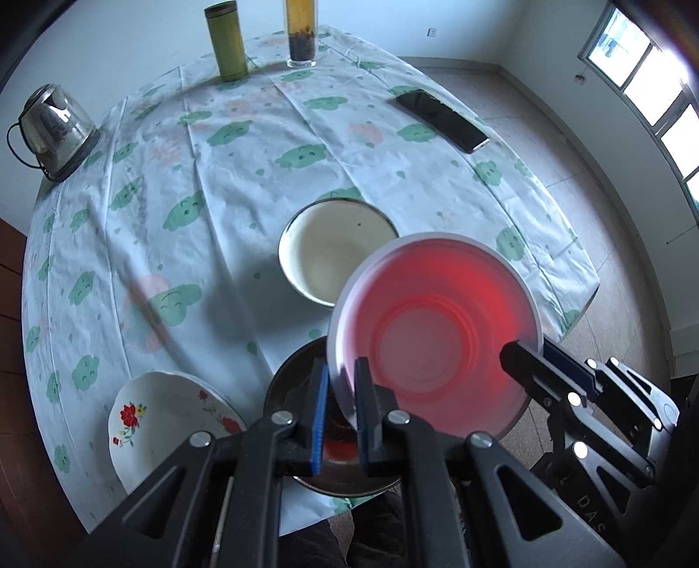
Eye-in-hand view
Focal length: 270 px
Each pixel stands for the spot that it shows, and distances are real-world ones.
From the spot at pixel [263, 99], how far is the spot at pixel [228, 458]? A rough figure will do. Approximately 19 inches
In this picture, how far from the camera is the spot at pixel [263, 99]? A rough figure will do. Approximately 13 inches
How far is the spot at pixel [381, 285] located from the spot at pixel [368, 412]? A rough figure will do. Approximately 3 inches
I wonder if the spot at pixel [284, 184] is further away from the camera than the spot at pixel [228, 458]. (Y/N) Y
Please report the distance between the lens and the spot at pixel [368, 412]. A rough figure will do. Approximately 3 inches
How far away from the viewer does the spot at pixel [389, 299] sit? A rough figure will do. Approximately 6 inches
